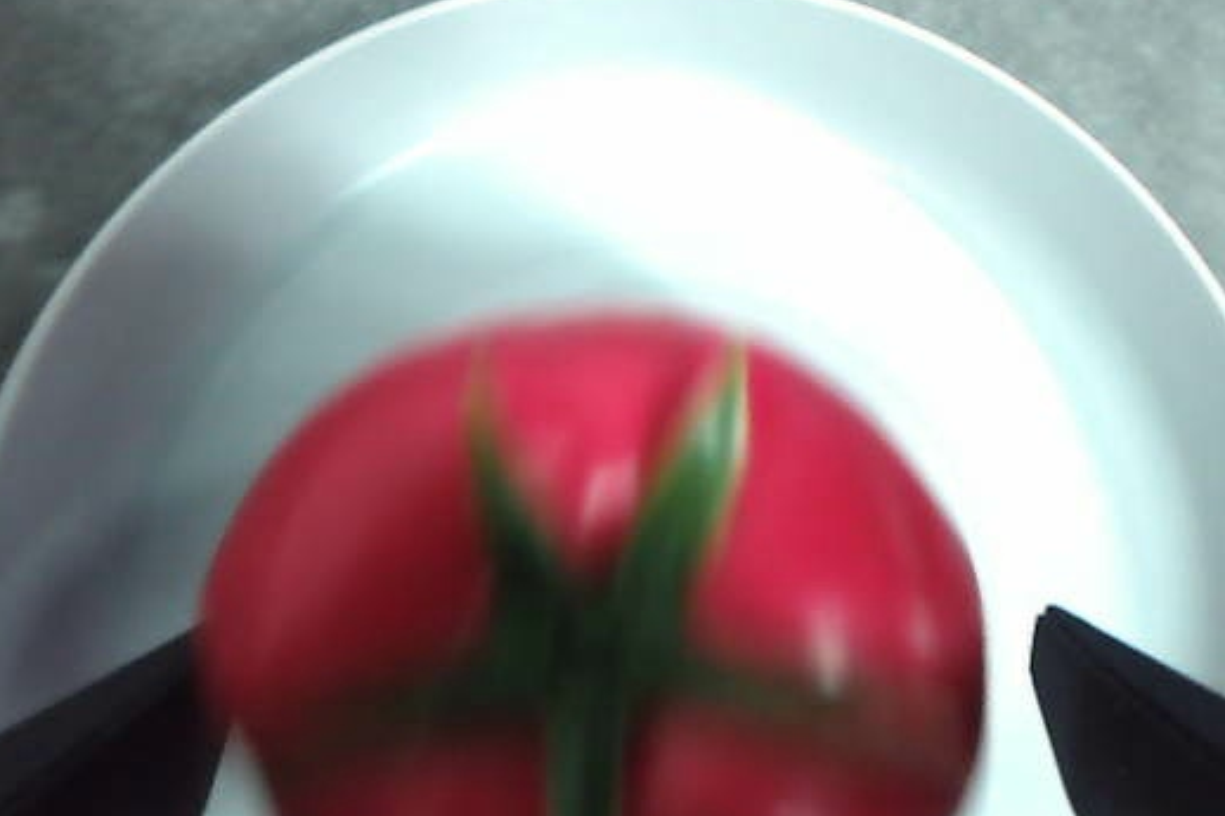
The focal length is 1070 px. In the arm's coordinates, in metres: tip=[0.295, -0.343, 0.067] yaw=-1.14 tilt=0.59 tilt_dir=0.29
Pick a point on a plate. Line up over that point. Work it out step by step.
Plate: at (859, 124)
Where the gripper would land: (648, 642)
Error right in the image ≈ 0.036 m
Error up in the image ≈ 0.078 m
Image right, in the arm's axes = (cos(yaw), sin(yaw)) = (cos(-1.14), sin(-1.14)) = (0.418, -0.909)
Image up, in the arm's axes = (-sin(yaw), cos(yaw)) = (0.909, 0.418)
Move = error right * image right + error up * image up = 0.036 * (0.418, -0.909) + 0.078 * (0.909, 0.418) = (0.086, 0.000) m
Goal = tip + move = (0.295, -0.343) + (0.086, 0.000) = (0.381, -0.343) m
Distance to move = sqrt(0.086^2 + 0.000^2) = 0.086 m
Already lined up (within 0.02 m)? 0.086 >= 0.02, so no
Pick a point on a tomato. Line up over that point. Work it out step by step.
Tomato: at (601, 646)
Where the gripper would land: (648, 642)
Error right in the image ≈ -0.007 m
Error up in the image ≈ 0.000 m
Image right, in the arm's axes = (cos(yaw), sin(yaw)) = (cos(-1.14), sin(-1.14)) = (0.418, -0.909)
Image up, in the arm's axes = (-sin(yaw), cos(yaw)) = (0.909, 0.418)
Move = error right * image right + error up * image up = -0.007 * (0.418, -0.909) + 0.000 * (0.909, 0.418) = (-0.003, 0.006) m
Goal = tip + move = (0.295, -0.343) + (-0.003, 0.006) = (0.292, -0.337) m
Distance to move = sqrt((-0.003)^2 + 0.006^2) = 0.007 m
Already lined up (within 0.02 m)? 0.007 < 0.02, so yes
